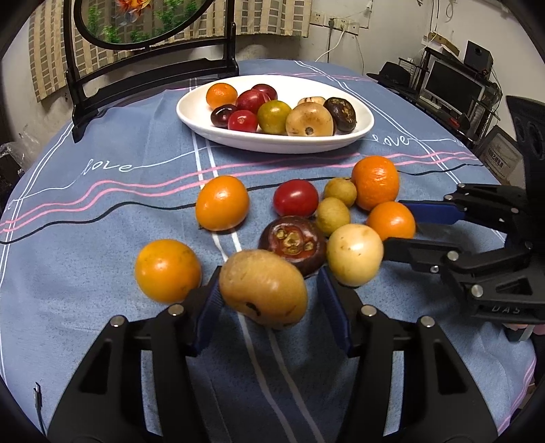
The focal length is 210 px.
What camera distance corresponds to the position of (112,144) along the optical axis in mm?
206

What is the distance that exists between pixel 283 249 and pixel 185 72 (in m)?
0.418

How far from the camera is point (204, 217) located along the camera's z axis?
13.1 cm

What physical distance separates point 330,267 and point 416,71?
1629 mm

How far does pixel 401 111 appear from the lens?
1.100 ft

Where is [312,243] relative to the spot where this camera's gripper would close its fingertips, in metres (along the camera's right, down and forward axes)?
(0.024, -0.019, -0.010)

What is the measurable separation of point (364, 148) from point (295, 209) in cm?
15.4

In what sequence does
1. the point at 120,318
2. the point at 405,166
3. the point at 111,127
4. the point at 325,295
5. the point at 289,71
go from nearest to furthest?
1. the point at 120,318
2. the point at 325,295
3. the point at 405,166
4. the point at 111,127
5. the point at 289,71

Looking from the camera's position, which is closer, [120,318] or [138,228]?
[120,318]

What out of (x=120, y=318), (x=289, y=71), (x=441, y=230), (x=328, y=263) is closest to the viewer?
(x=120, y=318)

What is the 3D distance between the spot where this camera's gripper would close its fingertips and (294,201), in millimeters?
47

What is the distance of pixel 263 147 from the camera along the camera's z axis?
173 millimetres

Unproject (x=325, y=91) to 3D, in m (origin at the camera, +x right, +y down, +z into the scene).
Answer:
(0.089, -0.210, 0.300)

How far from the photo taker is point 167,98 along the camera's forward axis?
30.5 cm

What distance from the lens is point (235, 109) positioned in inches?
8.19

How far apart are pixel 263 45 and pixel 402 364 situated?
3.948ft

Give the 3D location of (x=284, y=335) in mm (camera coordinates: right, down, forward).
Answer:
(6, 65, 101)

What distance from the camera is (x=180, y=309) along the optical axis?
0.072m

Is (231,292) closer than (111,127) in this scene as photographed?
Yes

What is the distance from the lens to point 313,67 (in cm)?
45.6

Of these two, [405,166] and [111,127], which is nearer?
[405,166]

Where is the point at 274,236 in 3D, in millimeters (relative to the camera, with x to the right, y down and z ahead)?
(1, 12, 123)

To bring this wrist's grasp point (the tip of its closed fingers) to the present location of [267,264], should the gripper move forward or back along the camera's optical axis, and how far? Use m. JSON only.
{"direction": "back", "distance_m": 0.042}

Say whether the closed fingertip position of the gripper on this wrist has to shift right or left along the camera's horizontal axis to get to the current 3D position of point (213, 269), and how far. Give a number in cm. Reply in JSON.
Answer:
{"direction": "left", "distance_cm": 3.6}

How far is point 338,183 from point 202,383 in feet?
0.519

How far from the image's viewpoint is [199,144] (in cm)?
20.4

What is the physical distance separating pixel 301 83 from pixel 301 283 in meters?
0.347
